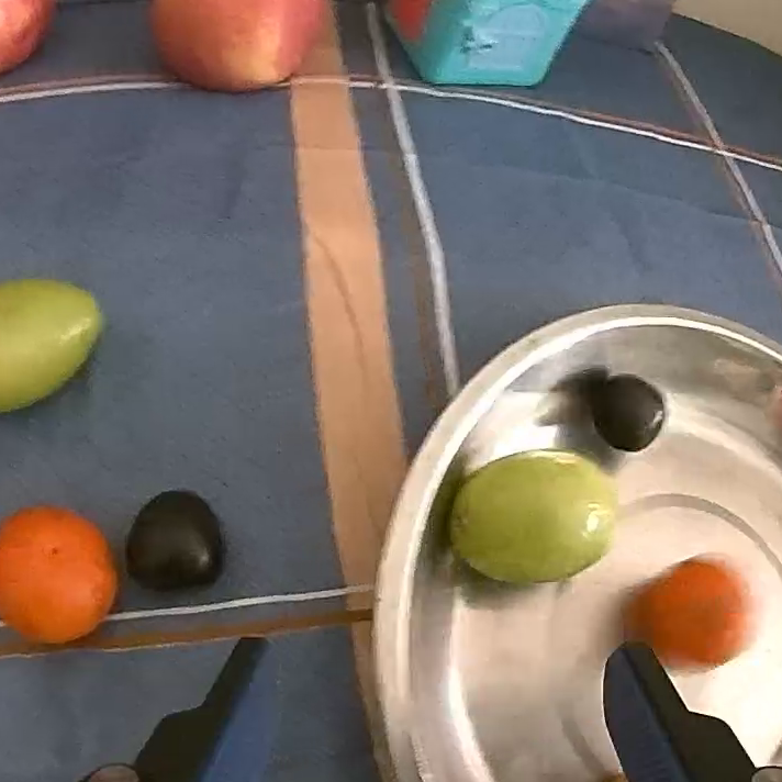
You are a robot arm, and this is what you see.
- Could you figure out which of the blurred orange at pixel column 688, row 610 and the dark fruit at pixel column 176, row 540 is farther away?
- The blurred orange.
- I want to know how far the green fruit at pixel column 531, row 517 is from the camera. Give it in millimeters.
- About 179 mm.
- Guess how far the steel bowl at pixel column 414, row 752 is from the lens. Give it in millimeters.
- About 149 mm.
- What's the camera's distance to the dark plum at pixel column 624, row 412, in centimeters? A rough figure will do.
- About 22 cm.
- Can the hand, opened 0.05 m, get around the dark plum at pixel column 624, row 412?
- Yes.
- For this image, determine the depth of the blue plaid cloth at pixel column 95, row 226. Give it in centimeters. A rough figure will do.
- About 20 cm.
